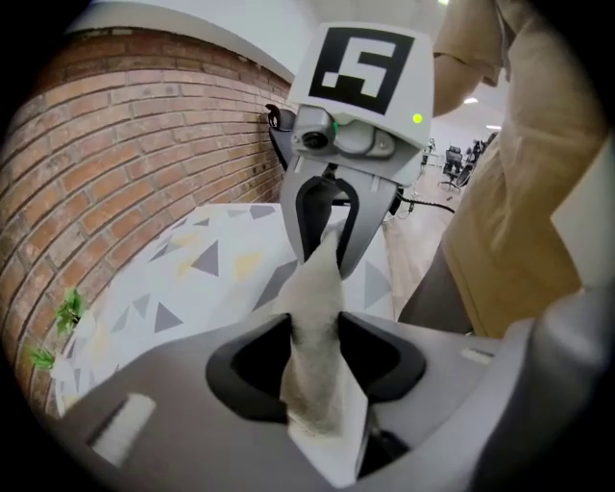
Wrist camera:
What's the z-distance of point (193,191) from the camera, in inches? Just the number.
16.7

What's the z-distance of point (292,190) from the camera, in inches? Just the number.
4.9

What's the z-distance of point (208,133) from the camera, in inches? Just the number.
16.1

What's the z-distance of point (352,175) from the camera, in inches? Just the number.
3.9

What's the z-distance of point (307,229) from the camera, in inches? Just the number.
5.4

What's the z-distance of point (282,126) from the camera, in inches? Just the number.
26.6

